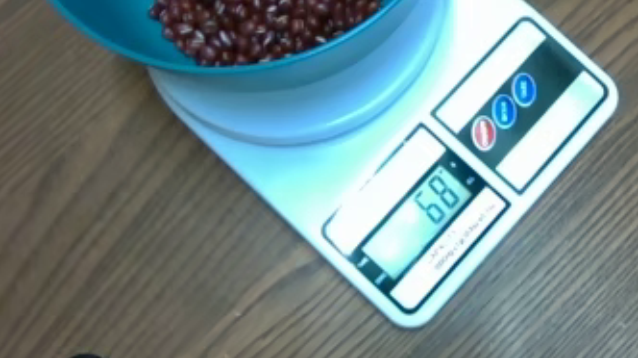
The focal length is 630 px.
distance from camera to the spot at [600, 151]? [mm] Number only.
284
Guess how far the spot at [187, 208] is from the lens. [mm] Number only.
315
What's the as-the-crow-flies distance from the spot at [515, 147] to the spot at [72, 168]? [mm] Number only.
217
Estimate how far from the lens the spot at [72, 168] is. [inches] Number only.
13.0
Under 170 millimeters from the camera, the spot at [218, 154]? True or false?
False
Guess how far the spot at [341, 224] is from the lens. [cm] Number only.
27.8
